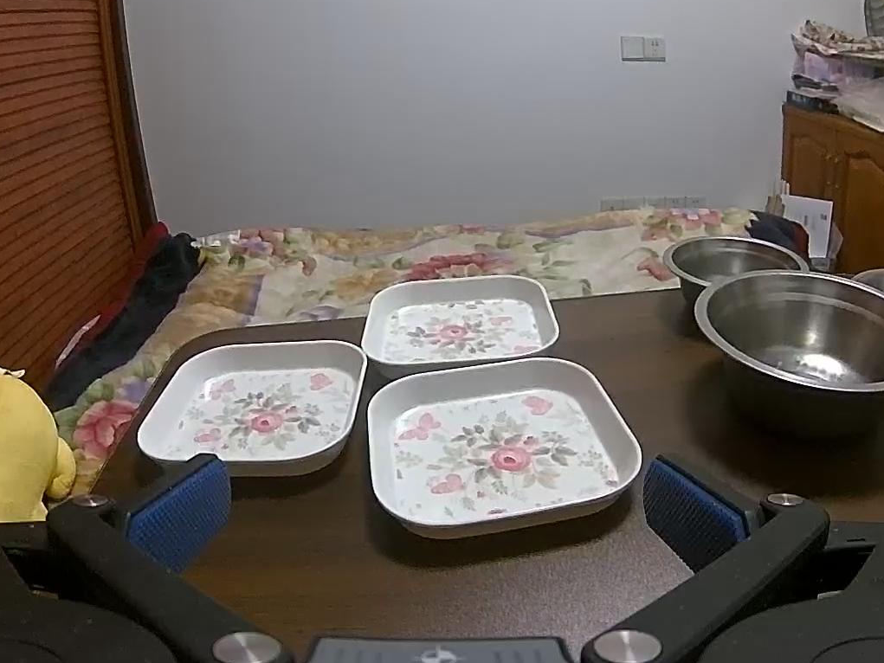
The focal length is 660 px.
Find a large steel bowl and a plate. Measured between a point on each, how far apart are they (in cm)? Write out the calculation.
Large steel bowl: pixel (817, 350), depth ≈ 44.3 cm
Plate: pixel (500, 447), depth ≈ 39.4 cm
Offset in the image plane ≈ 25.8 cm
Depth offset = 44.3 - 39.4 = 4.9 cm
Total distance = sqrt(offset in the image plane^2 + depth offset^2) = sqrt(25.8^2 + 4.9^2) = 26.3 cm
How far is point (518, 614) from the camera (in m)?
0.278
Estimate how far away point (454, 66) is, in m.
2.085
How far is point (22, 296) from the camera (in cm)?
90.9
